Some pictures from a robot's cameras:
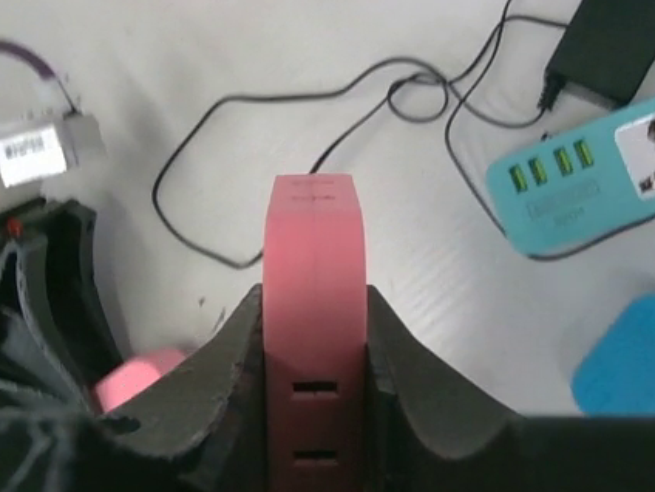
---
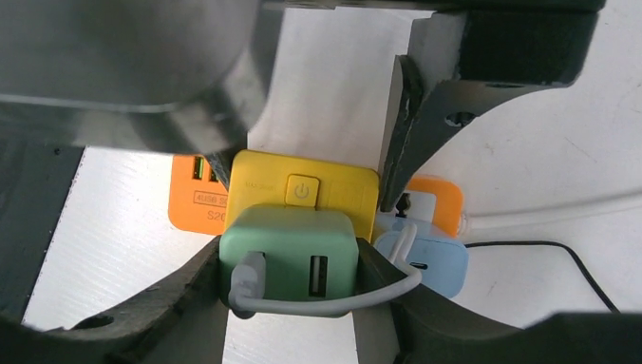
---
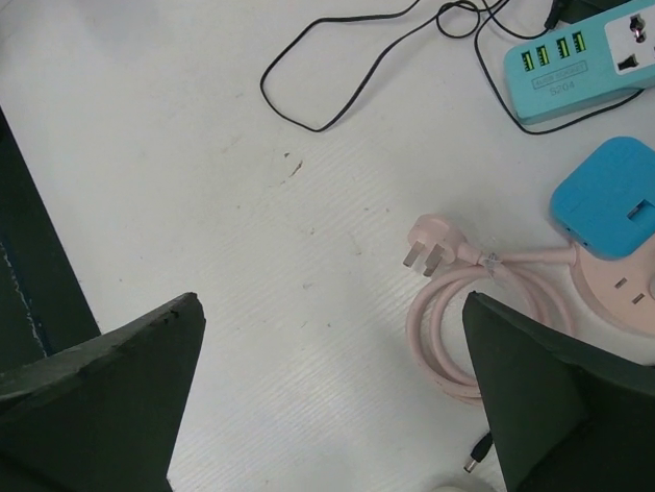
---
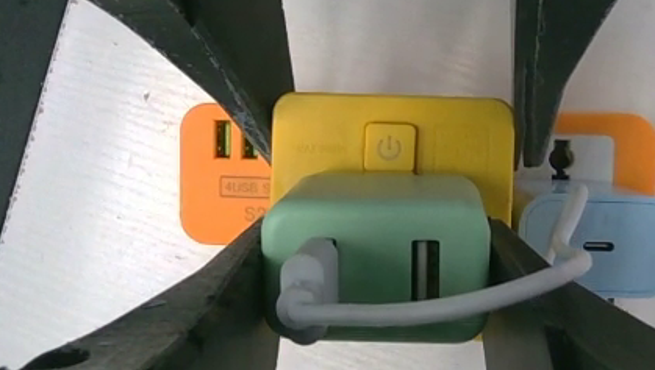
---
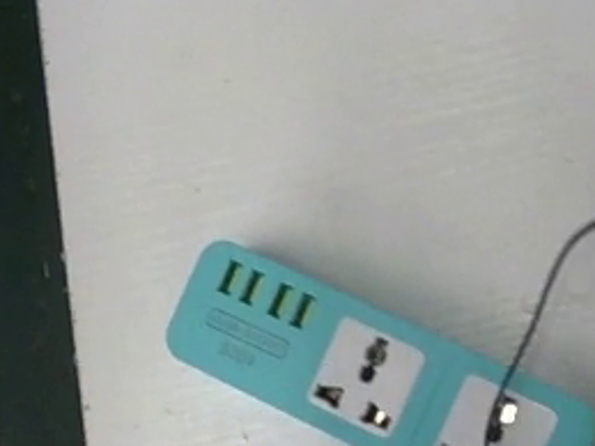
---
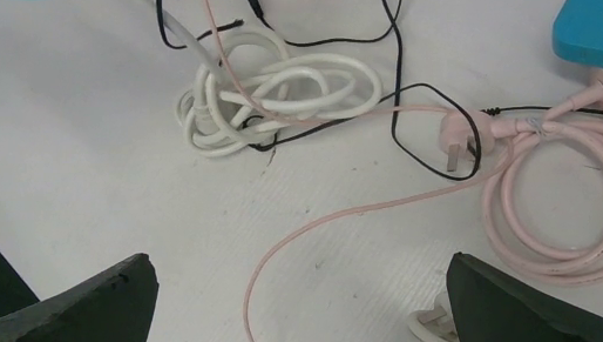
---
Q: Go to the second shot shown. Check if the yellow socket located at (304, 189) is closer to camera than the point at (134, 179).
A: yes
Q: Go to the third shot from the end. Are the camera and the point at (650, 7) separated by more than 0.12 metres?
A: yes
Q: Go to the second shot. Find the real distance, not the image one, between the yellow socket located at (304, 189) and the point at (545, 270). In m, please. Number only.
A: 0.177
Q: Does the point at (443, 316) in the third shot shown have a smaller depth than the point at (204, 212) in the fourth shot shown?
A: no
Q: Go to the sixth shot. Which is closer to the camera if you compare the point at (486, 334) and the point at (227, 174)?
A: point at (486, 334)
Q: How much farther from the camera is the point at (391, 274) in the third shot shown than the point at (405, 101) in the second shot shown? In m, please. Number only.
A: 0.206
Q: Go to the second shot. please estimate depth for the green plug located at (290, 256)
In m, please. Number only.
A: 0.117
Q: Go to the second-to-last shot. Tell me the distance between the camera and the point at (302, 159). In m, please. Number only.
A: 0.404
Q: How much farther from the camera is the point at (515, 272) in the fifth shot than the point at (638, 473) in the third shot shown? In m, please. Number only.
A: 0.309
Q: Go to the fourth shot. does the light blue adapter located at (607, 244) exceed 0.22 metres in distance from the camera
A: no
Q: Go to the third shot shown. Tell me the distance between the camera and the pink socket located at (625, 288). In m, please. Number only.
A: 0.263
